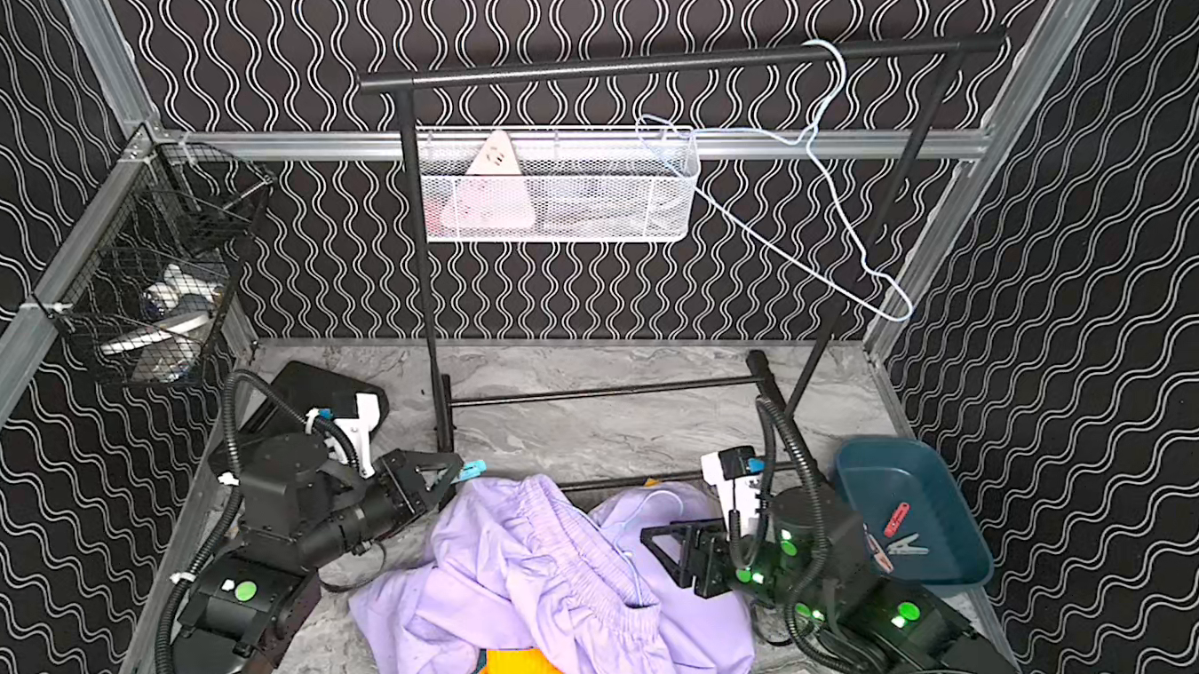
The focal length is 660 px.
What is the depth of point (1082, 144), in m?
0.810
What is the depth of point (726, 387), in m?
1.164
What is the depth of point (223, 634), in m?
0.485
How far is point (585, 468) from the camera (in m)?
1.065
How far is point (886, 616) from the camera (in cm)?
52.9
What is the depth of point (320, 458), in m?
0.533
